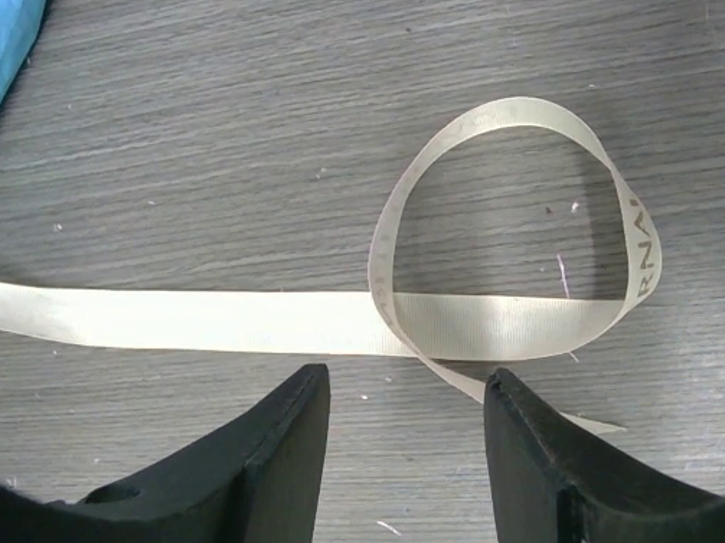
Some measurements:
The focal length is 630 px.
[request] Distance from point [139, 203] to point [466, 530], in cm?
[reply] 18.1
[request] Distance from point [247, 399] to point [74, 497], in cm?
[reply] 9.3
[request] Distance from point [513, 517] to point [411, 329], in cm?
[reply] 13.0
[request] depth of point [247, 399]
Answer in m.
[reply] 0.248
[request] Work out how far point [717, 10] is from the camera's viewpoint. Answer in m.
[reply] 0.199
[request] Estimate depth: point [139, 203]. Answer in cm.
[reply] 26.1
